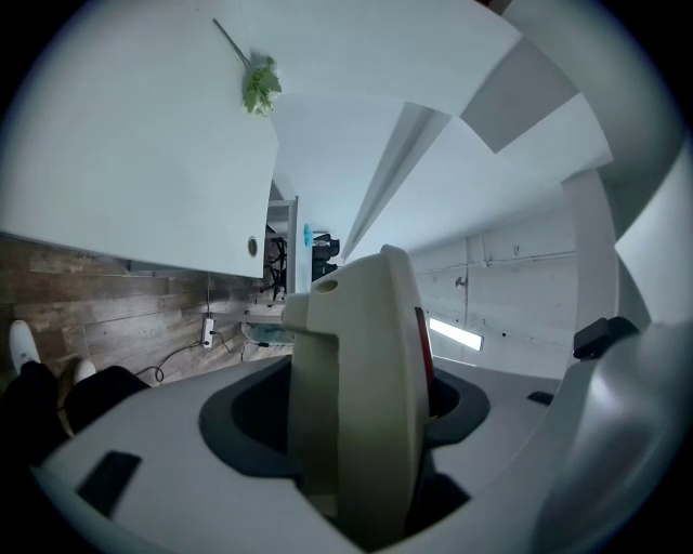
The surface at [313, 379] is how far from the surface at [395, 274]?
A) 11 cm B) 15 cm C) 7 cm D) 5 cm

C) 7 cm

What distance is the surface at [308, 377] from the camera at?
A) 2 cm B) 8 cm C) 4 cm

B) 8 cm

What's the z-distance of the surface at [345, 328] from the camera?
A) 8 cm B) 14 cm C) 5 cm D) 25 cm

A) 8 cm

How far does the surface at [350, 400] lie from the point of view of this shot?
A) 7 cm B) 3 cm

A) 7 cm

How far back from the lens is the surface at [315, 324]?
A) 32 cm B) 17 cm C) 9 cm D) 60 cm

C) 9 cm

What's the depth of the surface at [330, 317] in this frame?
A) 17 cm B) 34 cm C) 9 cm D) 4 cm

C) 9 cm

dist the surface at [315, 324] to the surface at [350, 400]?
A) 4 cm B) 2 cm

A) 4 cm

